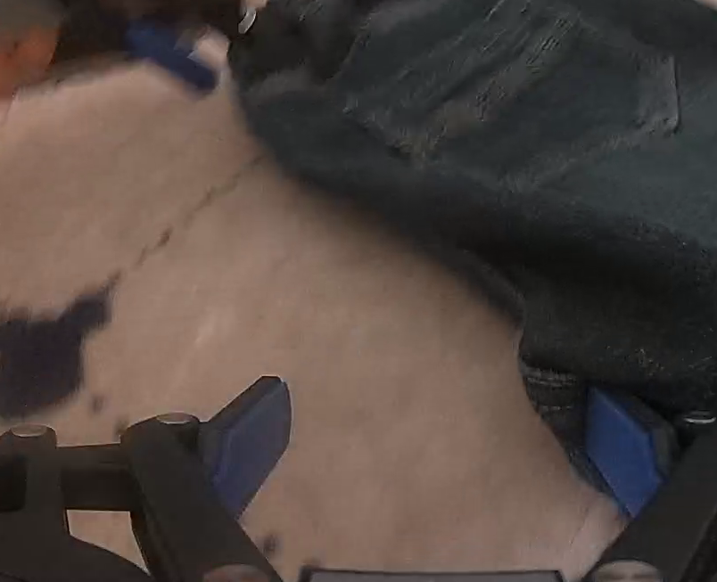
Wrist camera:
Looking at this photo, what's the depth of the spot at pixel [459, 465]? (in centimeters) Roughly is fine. 19 centimeters
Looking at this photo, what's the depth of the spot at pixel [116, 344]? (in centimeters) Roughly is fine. 24 centimeters
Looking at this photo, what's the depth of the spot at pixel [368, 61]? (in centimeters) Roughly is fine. 29 centimeters
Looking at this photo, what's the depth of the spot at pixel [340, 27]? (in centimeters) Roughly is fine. 30 centimeters
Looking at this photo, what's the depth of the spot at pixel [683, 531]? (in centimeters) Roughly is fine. 6 centimeters
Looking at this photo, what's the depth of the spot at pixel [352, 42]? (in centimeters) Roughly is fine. 30 centimeters
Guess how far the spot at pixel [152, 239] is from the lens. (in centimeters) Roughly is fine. 27 centimeters
